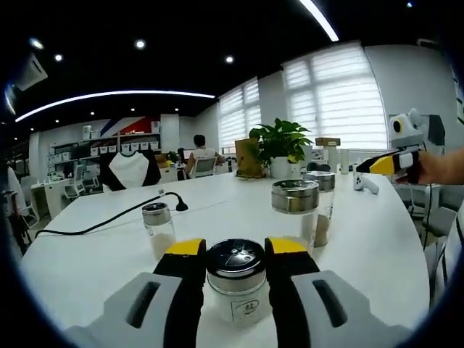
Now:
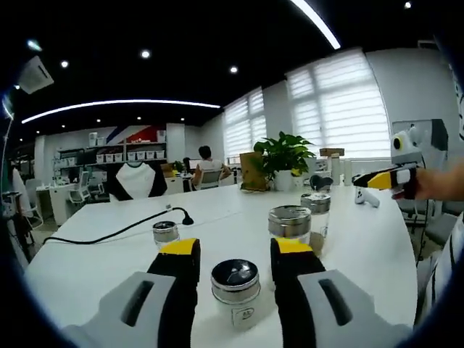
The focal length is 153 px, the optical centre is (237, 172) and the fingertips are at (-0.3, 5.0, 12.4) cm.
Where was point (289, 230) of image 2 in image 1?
[295, 204]
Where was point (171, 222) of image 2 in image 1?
[162, 204]
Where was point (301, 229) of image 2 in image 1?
[309, 203]
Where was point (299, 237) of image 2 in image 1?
[305, 214]
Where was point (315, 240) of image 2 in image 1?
[320, 222]
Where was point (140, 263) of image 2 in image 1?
[134, 252]
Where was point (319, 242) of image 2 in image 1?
[324, 224]
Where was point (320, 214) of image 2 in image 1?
[324, 192]
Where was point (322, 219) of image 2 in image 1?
[327, 198]
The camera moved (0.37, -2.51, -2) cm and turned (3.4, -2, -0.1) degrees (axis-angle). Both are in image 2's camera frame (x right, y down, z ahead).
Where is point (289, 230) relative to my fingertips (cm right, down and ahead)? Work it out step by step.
In image 1: (295, 204)
Lens distortion: too large to triangulate
Depth by eye ~ 15.2 cm
Right of the camera ~ 5.8 cm
Down from the camera ~ 6.4 cm
From the fingertips = (right, down, depth) - fingertips = (5.8, 6.4, 15.2) - (-0.3, 5.0, 12.4) = (6.1, 1.4, 2.8) cm
Would the fingertips close on that exact spot? no
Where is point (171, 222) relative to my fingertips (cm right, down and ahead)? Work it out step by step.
In image 1: (162, 204)
Lens distortion: small
With the camera's turn undone = (162, 204) rotated by (-3.4, 2, 0.1) degrees = (167, 213)
Shift in y = 213 - 222 = -9 px, too small to triangulate
Depth by eye ~ 23.7 cm
Right of the camera ~ -11.4 cm
Down from the camera ~ 8.8 cm
From the fingertips = (right, down, depth) - fingertips = (-11.4, 8.8, 23.7) - (-0.3, 5.0, 12.4) = (-11.1, 3.8, 11.3) cm
Would the fingertips close on that exact spot? no
